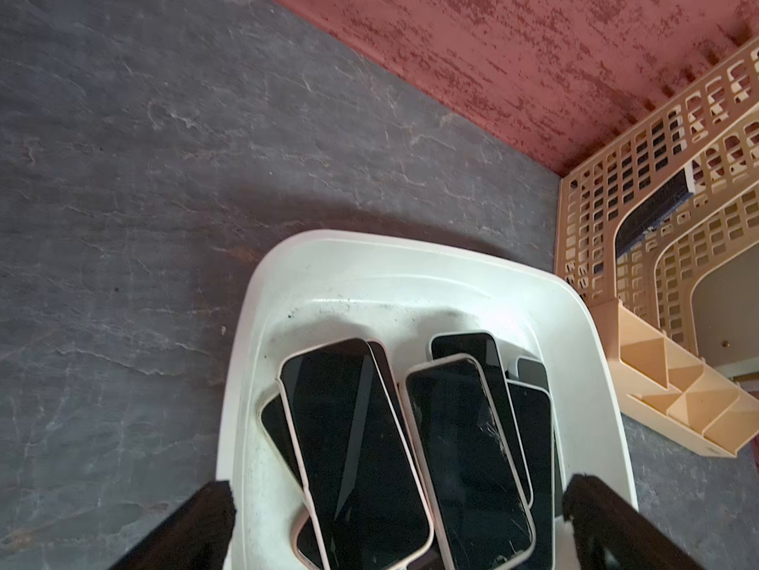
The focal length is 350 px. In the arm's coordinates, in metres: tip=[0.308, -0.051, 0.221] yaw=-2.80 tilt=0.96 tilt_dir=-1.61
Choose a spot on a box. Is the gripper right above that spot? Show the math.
Box: pixel (393, 266)
Where the gripper would land: (271, 466)
Gap right in the image ≈ 0.074 m
Gap up in the image ≈ 0.152 m
Image right, in the arm's axes = (cos(yaw), sin(yaw)) = (cos(-2.80), sin(-2.80)) = (-0.942, -0.335)
Image up, in the arm's axes = (-sin(yaw), cos(yaw)) = (0.335, -0.942)
Move = gap right × image right + gap up × image up = 0.074 × (-0.942, -0.335) + 0.152 × (0.335, -0.942) = (-0.019, -0.168) m
New position = tip + move = (0.308, -0.051) + (-0.019, -0.168) = (0.289, -0.219) m
Length of the move = √((-0.019)² + (-0.168)²) = 0.169 m
Lined up (within 0.02 m)? 0.169 ≥ 0.02, so no
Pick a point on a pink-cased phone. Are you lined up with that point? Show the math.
Pink-cased phone: pixel (354, 463)
Where the gripper would land: (271, 466)
Gap right in the image ≈ 0.048 m
Gap up in the image ≈ 0.003 m
Image right, in the arm's axes = (cos(yaw), sin(yaw)) = (cos(-2.80), sin(-2.80)) = (-0.942, -0.335)
Image up, in the arm's axes = (-sin(yaw), cos(yaw)) = (0.335, -0.942)
Move = gap right × image right + gap up × image up = 0.048 × (-0.942, -0.335) + 0.003 × (0.335, -0.942) = (-0.044, -0.019) m
New position = tip + move = (0.308, -0.051) + (-0.044, -0.019) = (0.264, -0.070) m
Length of the move = √((-0.044)² + (-0.019)²) = 0.048 m
Lined up (within 0.02 m)? 0.048 ≥ 0.02, so no
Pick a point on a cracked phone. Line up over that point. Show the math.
Cracked phone: pixel (469, 467)
Where the gripper would land: (271, 466)
Gap right in the image ≈ 0.144 m
Gap up in the image ≈ -0.001 m
Image right, in the arm's axes = (cos(yaw), sin(yaw)) = (cos(-2.80), sin(-2.80)) = (-0.942, -0.335)
Image up, in the arm's axes = (-sin(yaw), cos(yaw)) = (0.335, -0.942)
Move = gap right × image right + gap up × image up = 0.144 × (-0.942, -0.335) + (-0.001) × (0.335, -0.942) = (-0.136, -0.047) m
New position = tip + move = (0.308, -0.051) + (-0.136, -0.047) = (0.172, -0.098) m
Length of the move = √((-0.136)² + (-0.047)²) = 0.144 m
Lined up already (within 0.02 m)? 0.144 ≥ 0.02, so no
